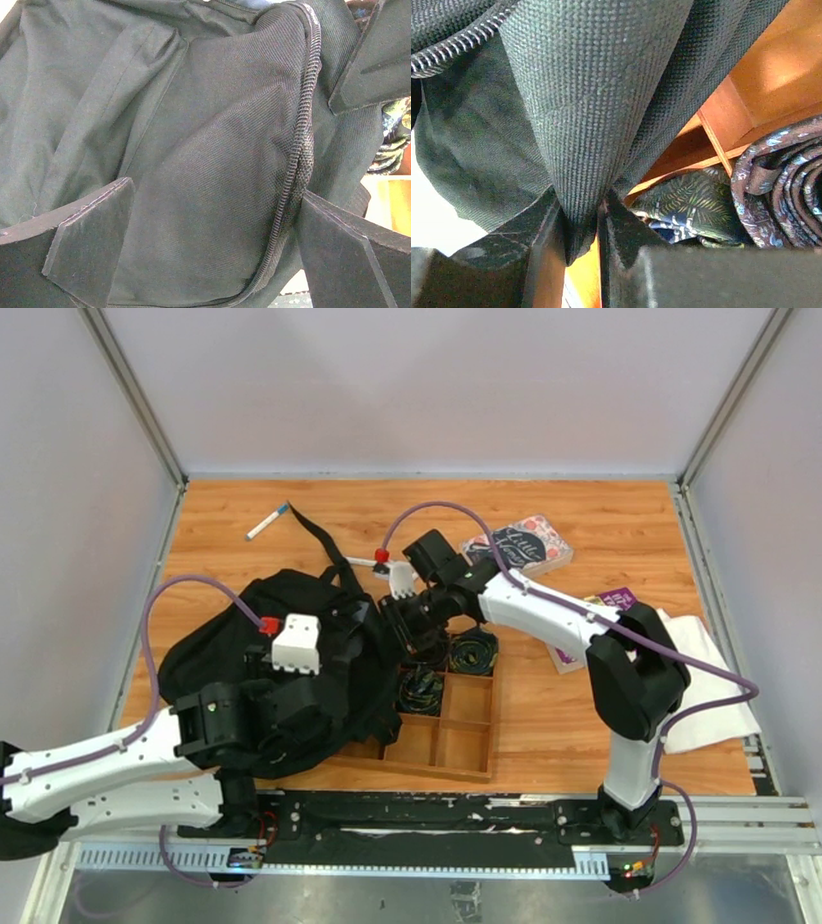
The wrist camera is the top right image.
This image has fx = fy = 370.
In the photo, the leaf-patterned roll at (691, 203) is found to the right of the gripper.
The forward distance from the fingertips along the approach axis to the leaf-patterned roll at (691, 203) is 0.5 centimetres.
